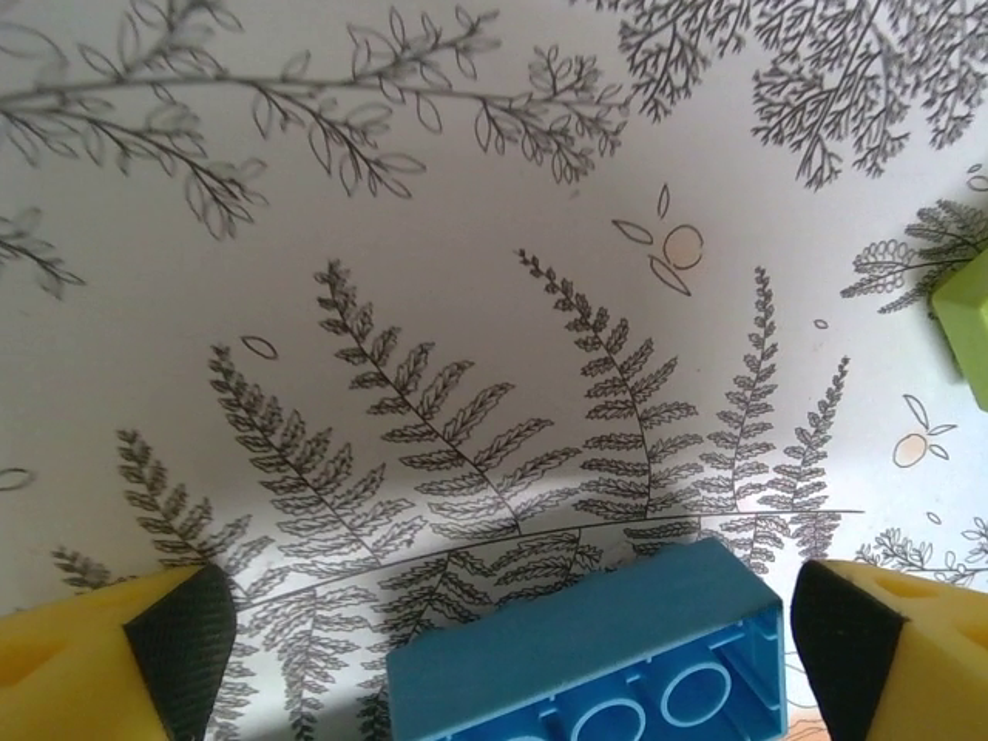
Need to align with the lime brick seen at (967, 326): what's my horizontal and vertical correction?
Right: 3.3 in, up: 1.3 in.
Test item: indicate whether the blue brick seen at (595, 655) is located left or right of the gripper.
Right.
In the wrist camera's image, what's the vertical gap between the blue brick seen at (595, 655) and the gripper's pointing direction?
Down: 0.4 in.
